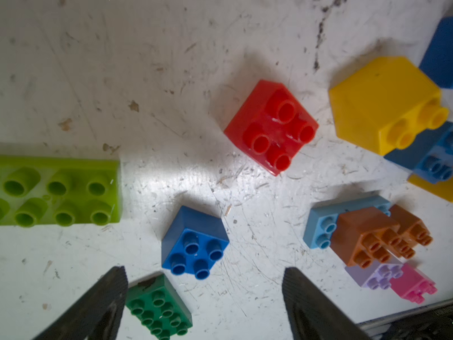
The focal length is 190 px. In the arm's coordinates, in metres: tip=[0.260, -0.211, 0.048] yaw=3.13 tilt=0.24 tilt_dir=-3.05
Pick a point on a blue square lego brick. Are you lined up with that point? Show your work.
Blue square lego brick: at (195, 241)
Where the gripper would land: (198, 251)
Gap right in the picture ≈ -0.001 m
Gap up in the picture ≈ 0.008 m
Picture right, in the arm's axes = (cos(yaw), sin(yaw)) = (cos(3.13), sin(3.13)) = (-1.000, 0.012)
Picture up, in the arm's axes = (-sin(yaw), cos(yaw)) = (-0.012, -1.000)
Move = gap right * picture right + gap up * picture up = -0.001 * (-1.000, 0.012) + 0.008 * (-0.012, -1.000) = (0.001, -0.008) m
New position = tip + move = (0.260, -0.211) + (0.001, -0.008) = (0.261, -0.219) m
Length of the move = sqrt(0.001^2 + (-0.008)^2) = 0.008 m
Lined up (within 0.02 m)? 0.008 < 0.02, so yes
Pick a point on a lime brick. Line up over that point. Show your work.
Lime brick: at (25, 191)
Where the gripper would land: (198, 251)
Gap right in the picture ≈ -0.074 m
Gap up in the picture ≈ 0.043 m
Picture right, in the arm's axes = (cos(yaw), sin(yaw)) = (cos(3.13), sin(3.13)) = (-1.000, 0.012)
Picture up, in the arm's axes = (-sin(yaw), cos(yaw)) = (-0.012, -1.000)
Move = gap right * picture right + gap up * picture up = -0.074 * (-1.000, 0.012) + 0.043 * (-0.012, -1.000) = (0.073, -0.044) m
New position = tip + move = (0.260, -0.211) + (0.073, -0.044) = (0.333, -0.255) m
Length of the move = sqrt(0.073^2 + (-0.044)^2) = 0.085 m
Lined up already (within 0.02 m)? 0.085 >= 0.02, so no
